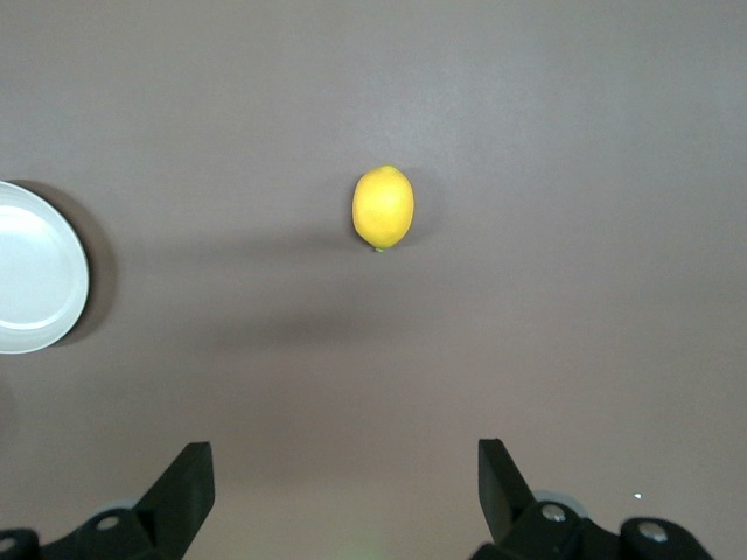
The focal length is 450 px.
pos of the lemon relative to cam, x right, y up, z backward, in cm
0.6, 8.5, -46.3

